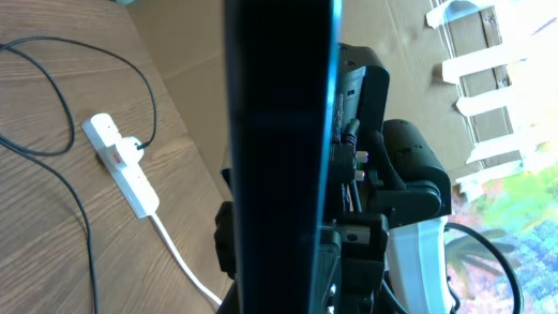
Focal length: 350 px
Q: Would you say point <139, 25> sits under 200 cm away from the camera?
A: Yes.
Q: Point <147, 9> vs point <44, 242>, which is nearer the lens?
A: point <44, 242>
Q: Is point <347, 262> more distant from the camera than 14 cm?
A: Yes.
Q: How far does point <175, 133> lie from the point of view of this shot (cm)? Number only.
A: 93.9
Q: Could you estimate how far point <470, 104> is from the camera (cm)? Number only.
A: 93.6
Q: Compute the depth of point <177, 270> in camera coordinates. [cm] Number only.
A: 71.4
